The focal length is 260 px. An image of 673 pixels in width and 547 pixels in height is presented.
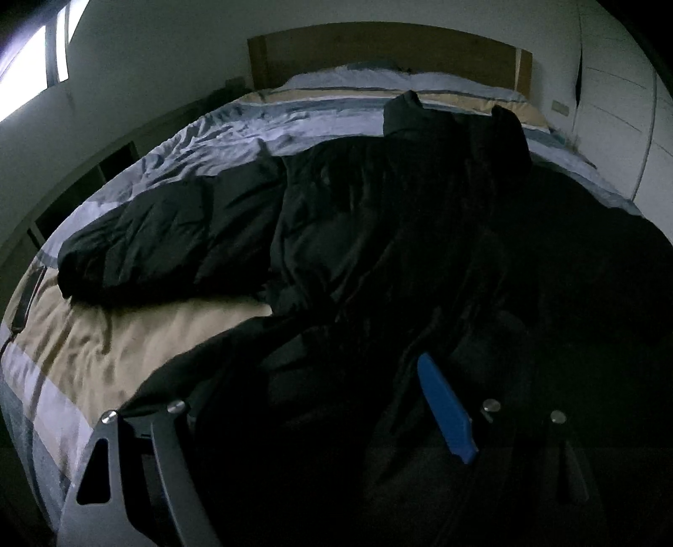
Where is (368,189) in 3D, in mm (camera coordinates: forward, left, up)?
(238, -34, 92)

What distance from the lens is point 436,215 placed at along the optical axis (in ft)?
0.60

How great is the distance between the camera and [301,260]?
6.28 inches

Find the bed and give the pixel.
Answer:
[109,349]

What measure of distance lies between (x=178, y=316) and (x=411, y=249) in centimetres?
19.4

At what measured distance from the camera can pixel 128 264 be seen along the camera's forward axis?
7.78 inches

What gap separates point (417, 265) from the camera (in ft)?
0.47

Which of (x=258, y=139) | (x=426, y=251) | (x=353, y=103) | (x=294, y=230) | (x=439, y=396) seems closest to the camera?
(x=439, y=396)

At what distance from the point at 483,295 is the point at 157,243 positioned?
10.80 inches

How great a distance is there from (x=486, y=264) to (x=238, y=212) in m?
0.21

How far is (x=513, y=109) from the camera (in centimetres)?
84.4

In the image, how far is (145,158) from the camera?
562mm

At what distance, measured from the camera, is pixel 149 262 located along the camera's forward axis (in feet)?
0.65

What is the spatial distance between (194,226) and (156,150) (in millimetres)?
684

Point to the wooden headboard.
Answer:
(378,46)

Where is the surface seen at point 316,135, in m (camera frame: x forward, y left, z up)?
(0.519, 0.040, 0.337)

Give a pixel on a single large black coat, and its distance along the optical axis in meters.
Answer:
(378, 235), 0.156 meters

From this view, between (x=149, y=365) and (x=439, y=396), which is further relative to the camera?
(x=149, y=365)

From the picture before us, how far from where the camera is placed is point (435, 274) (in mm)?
139

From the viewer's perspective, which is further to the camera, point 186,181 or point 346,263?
point 186,181
